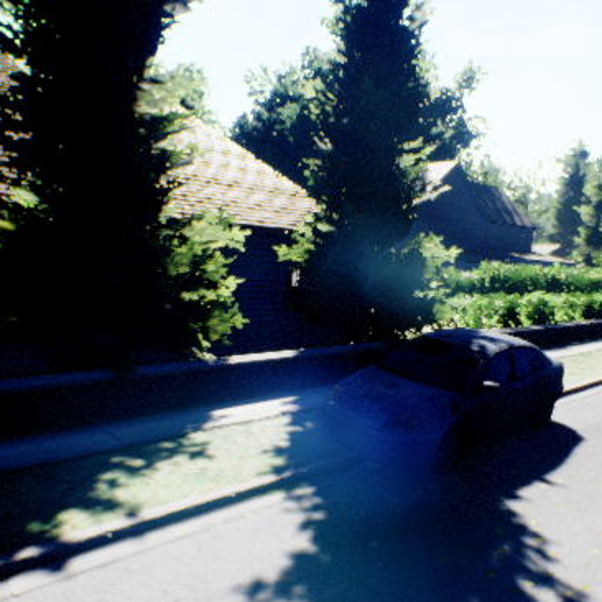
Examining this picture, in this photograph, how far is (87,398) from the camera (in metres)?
8.46

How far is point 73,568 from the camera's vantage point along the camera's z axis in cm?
479

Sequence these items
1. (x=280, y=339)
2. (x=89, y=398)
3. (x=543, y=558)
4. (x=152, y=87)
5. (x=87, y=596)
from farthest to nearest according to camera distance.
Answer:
(x=280, y=339), (x=152, y=87), (x=89, y=398), (x=543, y=558), (x=87, y=596)

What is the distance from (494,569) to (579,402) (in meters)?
7.47

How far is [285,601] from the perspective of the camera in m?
4.24

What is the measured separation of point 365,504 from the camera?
596 cm

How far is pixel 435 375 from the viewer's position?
24.5 feet

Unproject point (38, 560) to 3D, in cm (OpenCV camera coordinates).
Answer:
(-229, 232, 485)

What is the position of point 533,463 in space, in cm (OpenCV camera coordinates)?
(344, 240, 721)

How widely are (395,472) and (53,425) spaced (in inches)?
200

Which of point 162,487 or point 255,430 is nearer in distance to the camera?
point 162,487

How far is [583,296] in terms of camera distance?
815 inches

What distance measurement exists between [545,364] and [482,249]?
137 ft

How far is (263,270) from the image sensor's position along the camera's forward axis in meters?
15.0

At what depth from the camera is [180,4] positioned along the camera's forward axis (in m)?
10.2

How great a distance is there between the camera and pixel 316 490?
20.7ft

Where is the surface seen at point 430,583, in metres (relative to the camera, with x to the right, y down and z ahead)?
(1.16, 2.54, 4.42)

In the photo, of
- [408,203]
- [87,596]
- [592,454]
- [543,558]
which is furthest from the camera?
[408,203]

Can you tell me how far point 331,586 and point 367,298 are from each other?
9051 mm

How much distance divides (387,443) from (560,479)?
2476 millimetres

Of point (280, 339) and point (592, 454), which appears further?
point (280, 339)

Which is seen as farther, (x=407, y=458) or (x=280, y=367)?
(x=280, y=367)

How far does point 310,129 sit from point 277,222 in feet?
149
